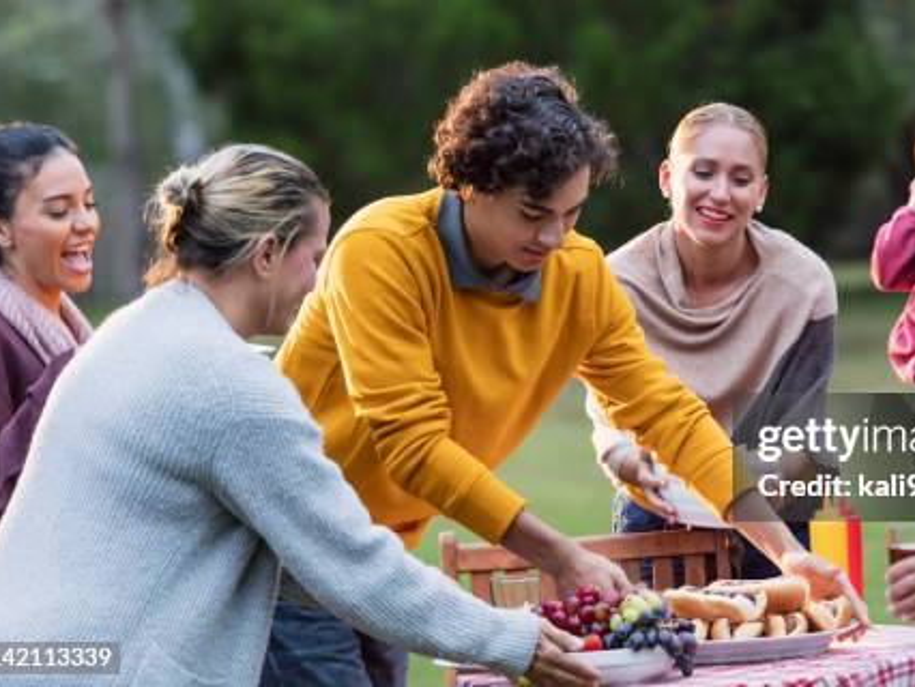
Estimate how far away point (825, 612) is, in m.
4.371
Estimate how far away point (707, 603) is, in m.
4.250
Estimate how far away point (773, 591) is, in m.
4.316
